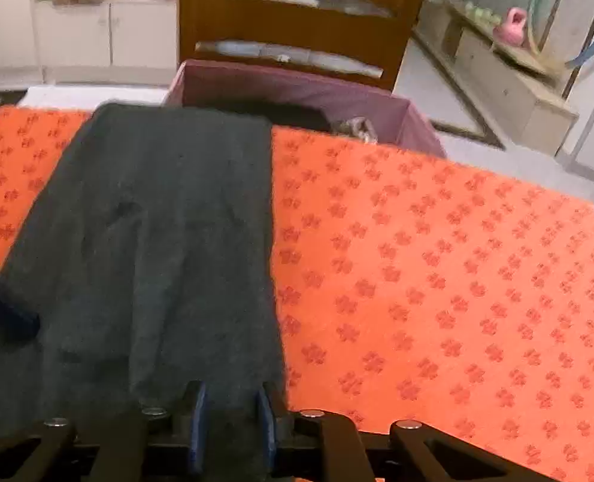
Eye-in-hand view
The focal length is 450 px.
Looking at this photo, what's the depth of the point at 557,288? About 10.9 inches
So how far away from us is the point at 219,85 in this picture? About 27.6 inches
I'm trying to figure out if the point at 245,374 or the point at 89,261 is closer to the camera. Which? The point at 245,374
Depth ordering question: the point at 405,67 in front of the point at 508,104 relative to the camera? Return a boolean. False
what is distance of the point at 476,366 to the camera About 8.6 inches
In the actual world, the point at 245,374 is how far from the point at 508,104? About 110.7 inches
